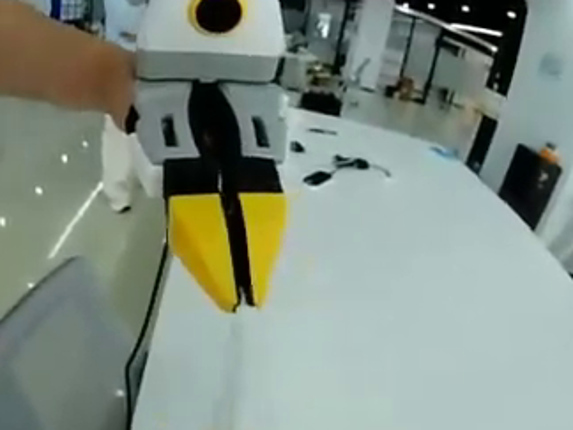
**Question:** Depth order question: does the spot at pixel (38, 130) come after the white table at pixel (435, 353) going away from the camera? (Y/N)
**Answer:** Y.

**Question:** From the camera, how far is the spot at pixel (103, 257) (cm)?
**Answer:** Roughly 187.6cm.

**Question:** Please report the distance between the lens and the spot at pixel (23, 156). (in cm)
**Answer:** Roughly 270.1cm.

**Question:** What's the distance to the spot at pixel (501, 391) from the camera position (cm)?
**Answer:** Roughly 50.5cm.

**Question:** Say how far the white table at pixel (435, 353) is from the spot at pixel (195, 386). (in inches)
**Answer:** Roughly 15.5in.

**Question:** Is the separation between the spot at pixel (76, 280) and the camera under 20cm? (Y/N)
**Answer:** N.

